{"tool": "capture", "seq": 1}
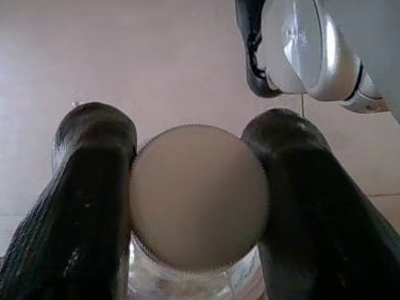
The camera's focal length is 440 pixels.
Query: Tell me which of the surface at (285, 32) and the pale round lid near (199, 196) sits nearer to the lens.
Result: the pale round lid near (199, 196)
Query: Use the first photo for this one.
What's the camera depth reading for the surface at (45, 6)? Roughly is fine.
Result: around 61 centimeters
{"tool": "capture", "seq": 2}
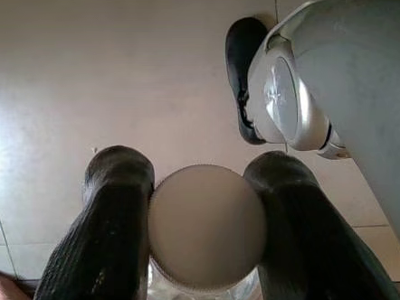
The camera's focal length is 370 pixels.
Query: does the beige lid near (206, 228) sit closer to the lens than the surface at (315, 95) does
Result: yes
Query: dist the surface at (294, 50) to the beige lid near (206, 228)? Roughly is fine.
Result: around 18 centimeters
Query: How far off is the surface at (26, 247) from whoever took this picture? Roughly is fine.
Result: around 75 centimeters
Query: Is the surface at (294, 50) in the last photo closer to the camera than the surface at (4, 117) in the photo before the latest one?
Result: yes
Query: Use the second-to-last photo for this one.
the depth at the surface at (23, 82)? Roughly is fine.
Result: around 66 centimeters
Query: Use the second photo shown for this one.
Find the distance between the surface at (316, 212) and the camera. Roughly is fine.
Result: around 7 centimeters
